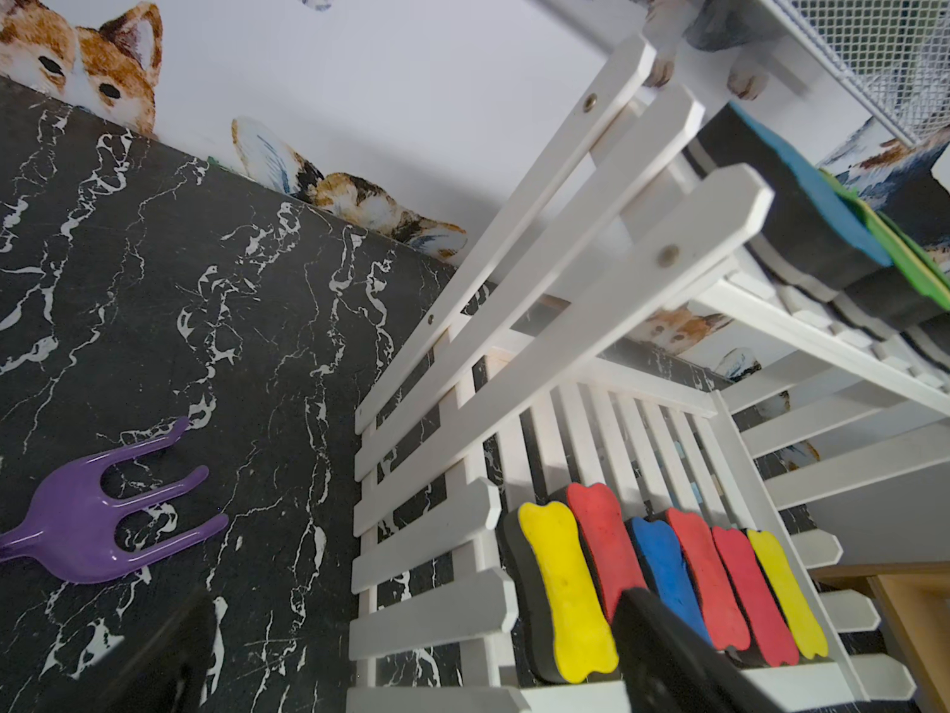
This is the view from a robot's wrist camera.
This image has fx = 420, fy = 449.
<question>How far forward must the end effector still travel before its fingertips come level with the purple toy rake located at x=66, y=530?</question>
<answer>11.0 cm along the approach axis.</answer>
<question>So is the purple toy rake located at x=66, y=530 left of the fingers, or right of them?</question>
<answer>Pretty sure it's left.</answer>
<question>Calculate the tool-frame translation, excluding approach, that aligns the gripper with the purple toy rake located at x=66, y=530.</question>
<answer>It's 19.4 cm left and 9.2 cm down.</answer>
